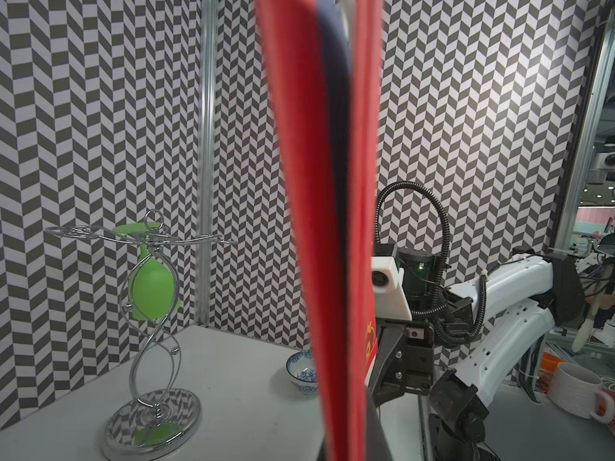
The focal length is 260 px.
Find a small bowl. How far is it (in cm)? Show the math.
Location: (299, 364)
Endpoints: (298, 352), (304, 393)
Size in pixels = sqrt((304 - 298)^2 + (393 - 352)^2) = 41 px
Physical size ≈ 9.5 cm
Distance from the camera = focal length * physical size / size in pixels = 260 * 9.5 / 41 = 60.2 cm
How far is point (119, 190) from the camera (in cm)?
59.8
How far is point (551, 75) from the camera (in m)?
0.641
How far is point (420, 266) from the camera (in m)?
0.352
